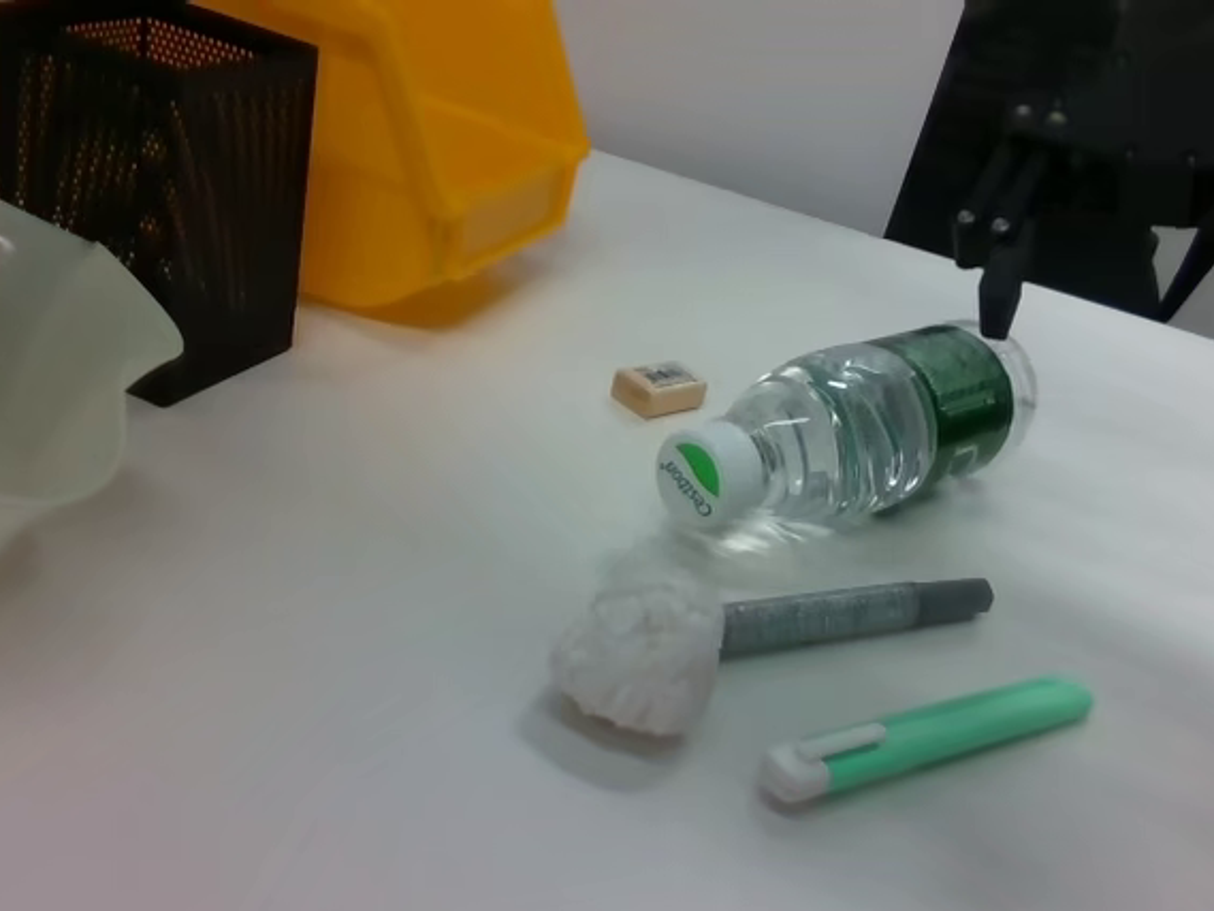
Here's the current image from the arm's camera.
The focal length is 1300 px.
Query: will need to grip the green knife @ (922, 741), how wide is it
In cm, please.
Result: Approximately 1.5 cm.
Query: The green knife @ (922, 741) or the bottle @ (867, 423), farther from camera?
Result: The bottle is farther.
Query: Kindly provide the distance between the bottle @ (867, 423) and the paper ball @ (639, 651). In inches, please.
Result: Roughly 5.8 in.
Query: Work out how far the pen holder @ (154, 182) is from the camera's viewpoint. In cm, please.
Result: Maybe 39.2 cm.
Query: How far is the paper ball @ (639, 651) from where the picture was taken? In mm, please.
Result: Looks like 320 mm.
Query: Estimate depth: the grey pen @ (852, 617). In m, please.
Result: It's 0.391 m away.
